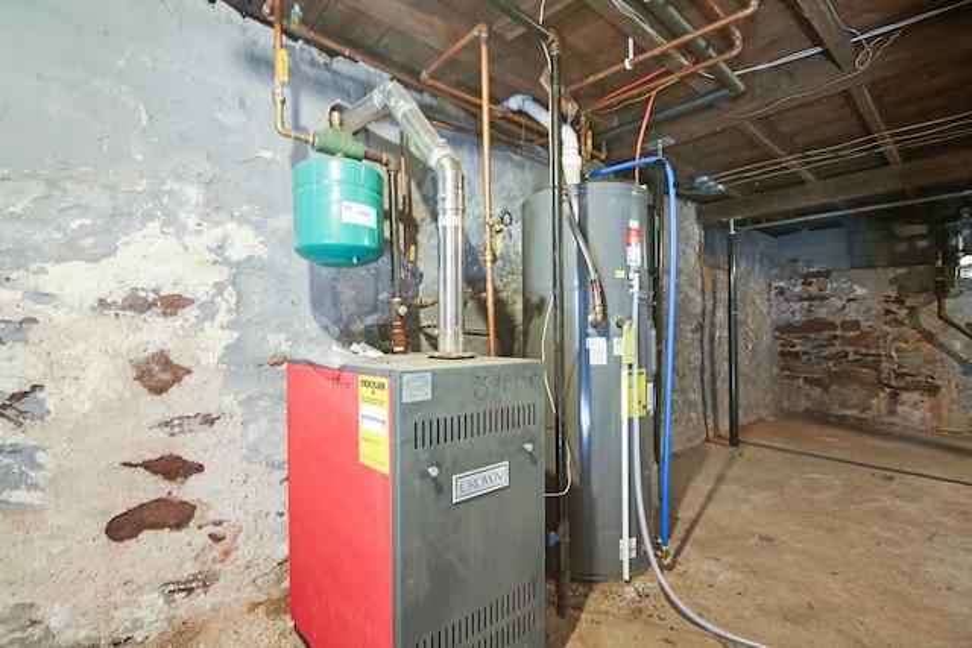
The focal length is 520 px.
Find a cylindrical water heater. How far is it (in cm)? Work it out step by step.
Position in the image: (596, 364)
Endpoints: (586, 182), (608, 577)
Size in pixels = √((608 - 586)² + (577 - 182)²) = 396 px
Real size ≈ 146.6 cm
Distance = focal length · real size / size in pixels = 520 · 146.6 / 396 = 192.5 cm
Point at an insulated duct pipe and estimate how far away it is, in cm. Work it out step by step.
Position in the image: (444, 199)
Endpoints: (392, 81), (462, 354)
Size in pixels = √((462 - 392)² + (354 - 81)²) = 282 px
Real size ≈ 88.5 cm
Distance = focal length · real size / size in pixels = 520 · 88.5 / 282 = 163.2 cm
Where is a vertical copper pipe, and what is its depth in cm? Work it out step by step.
Position in the image: (488, 185)
Endpoints: (485, 25), (491, 352)
Size in pixels = √((491 - 485)² + (352 - 25)²) = 327 px
Real size ≈ 115.8 cm
Distance = focal length · real size / size in pixels = 520 · 115.8 / 327 = 184.1 cm
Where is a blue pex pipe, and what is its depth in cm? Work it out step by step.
Position in the image: (670, 327)
Endpoints: (652, 157), (667, 545)
Size in pixels = √((667 - 652)² + (545 - 157)²) = 388 px
Real size ≈ 143.2 cm
Distance = focal length · real size / size in pixels = 520 · 143.2 / 388 = 191.9 cm
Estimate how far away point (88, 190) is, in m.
1.526
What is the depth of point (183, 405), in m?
1.655
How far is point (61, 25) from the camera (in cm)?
149.7
